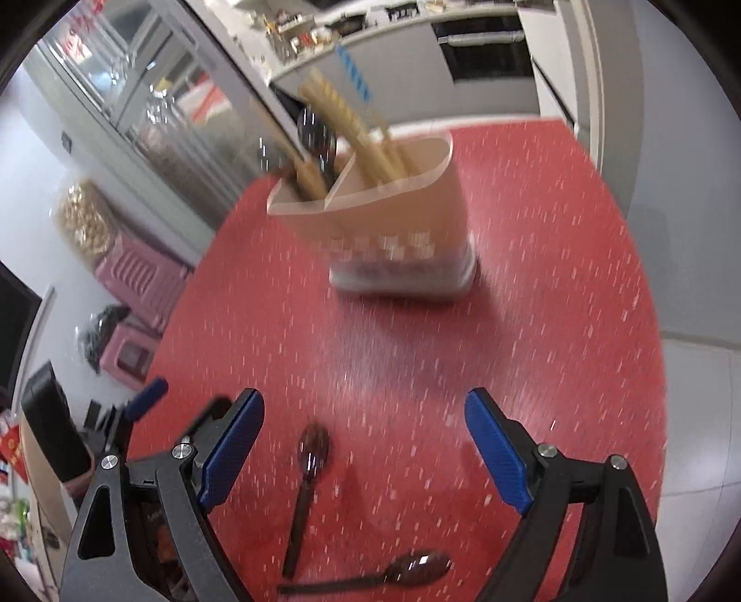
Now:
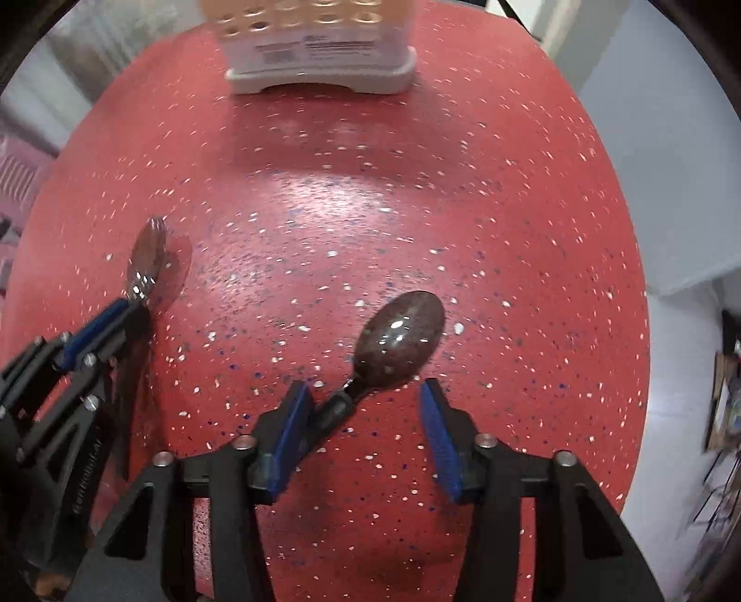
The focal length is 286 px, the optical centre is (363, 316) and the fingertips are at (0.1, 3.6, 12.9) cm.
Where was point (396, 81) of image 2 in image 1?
[461, 291]
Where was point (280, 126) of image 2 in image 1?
[377, 335]
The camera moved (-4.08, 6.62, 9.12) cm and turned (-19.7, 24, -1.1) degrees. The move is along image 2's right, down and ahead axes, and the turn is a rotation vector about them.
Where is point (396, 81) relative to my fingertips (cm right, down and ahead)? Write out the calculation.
Match in image 1: (461, 291)
Lens distortion: too large to triangulate
Depth by eye ≈ 16.0 cm
Right of the camera ≈ 2.5 cm
Down from the camera ≈ -17.8 cm
From the fingertips = (right, down, depth) - fingertips = (2.5, -17.8, 16.0) - (0.1, 3.6, 12.9) = (2.4, -21.4, 3.1) cm
Would the fingertips close on that exact spot? no
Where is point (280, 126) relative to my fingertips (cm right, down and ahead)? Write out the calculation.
Match in image 1: (377, 335)
Lens distortion: too large to triangulate
Depth by eye ≈ 17.3 cm
Right of the camera ≈ -6.2 cm
Down from the camera ≈ -14.3 cm
From the fingertips = (right, down, depth) - fingertips = (-6.2, -14.3, 17.3) - (0.1, 3.6, 12.9) = (-6.3, -17.9, 4.4) cm
Would the fingertips close on that exact spot? no
